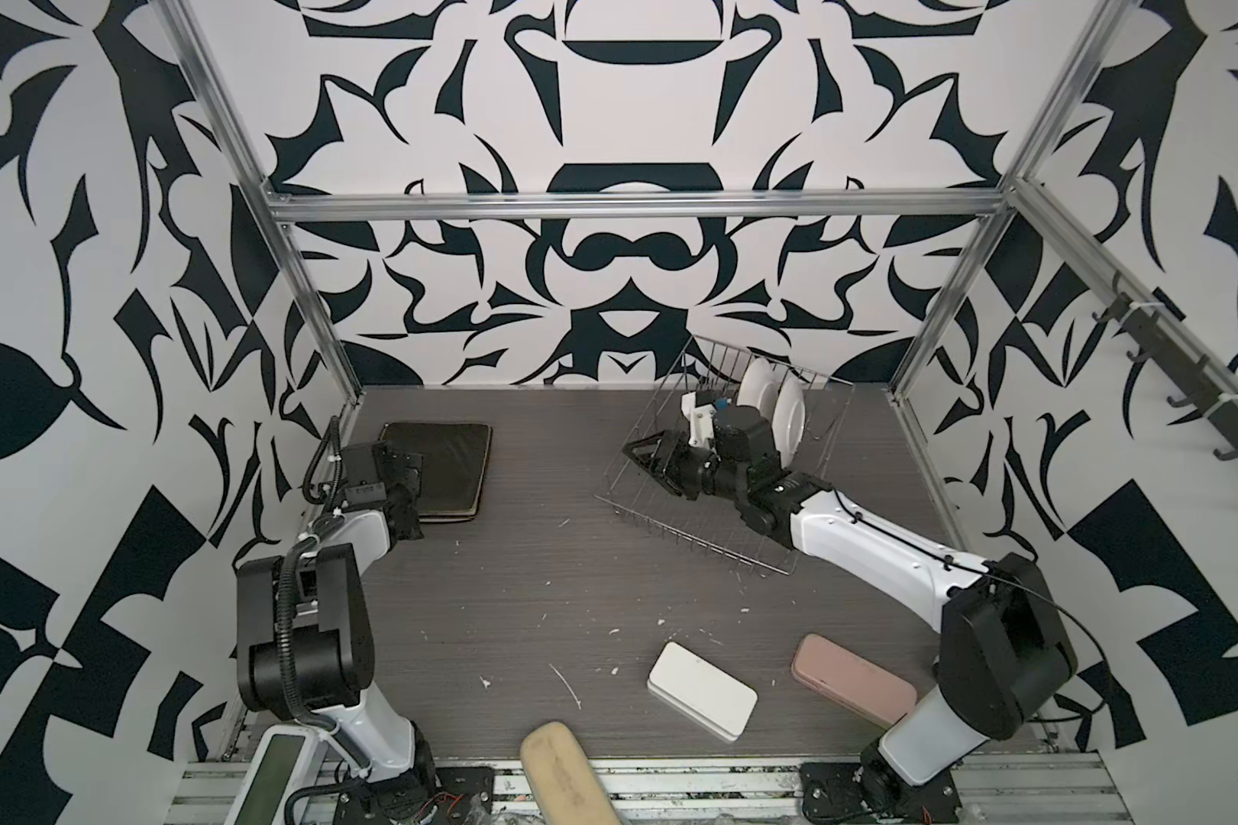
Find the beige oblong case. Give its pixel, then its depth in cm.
(583, 814), 70.7 cm
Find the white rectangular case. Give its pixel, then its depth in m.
(712, 699), 0.792 m
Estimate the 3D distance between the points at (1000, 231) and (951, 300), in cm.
14.9
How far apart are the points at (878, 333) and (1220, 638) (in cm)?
73.2
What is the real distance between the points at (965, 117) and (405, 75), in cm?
83.3
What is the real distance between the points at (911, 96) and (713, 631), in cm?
85.4
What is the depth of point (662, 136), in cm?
89.5
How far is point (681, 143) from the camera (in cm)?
90.3
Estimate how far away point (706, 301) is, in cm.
113.8
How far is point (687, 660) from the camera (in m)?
0.825
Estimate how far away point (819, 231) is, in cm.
102.4
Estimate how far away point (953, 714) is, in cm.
50.3
